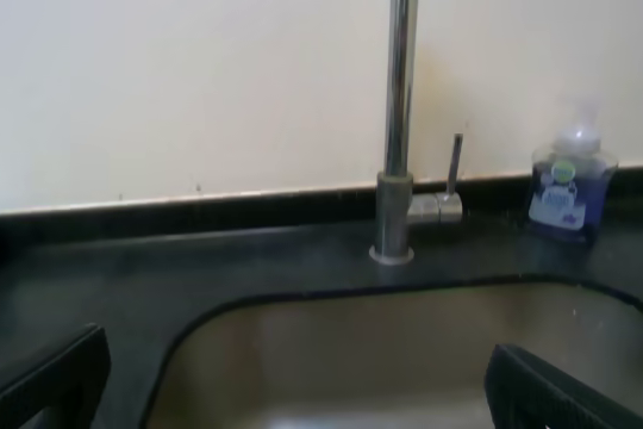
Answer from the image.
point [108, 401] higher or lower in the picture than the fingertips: Lower
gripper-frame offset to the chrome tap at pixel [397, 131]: Right by 9.0 cm, then down by 2.8 cm, then forward by 30.2 cm
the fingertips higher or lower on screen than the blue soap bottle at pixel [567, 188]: Lower
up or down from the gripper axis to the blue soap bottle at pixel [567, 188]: Down
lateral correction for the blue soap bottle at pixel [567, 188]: Right
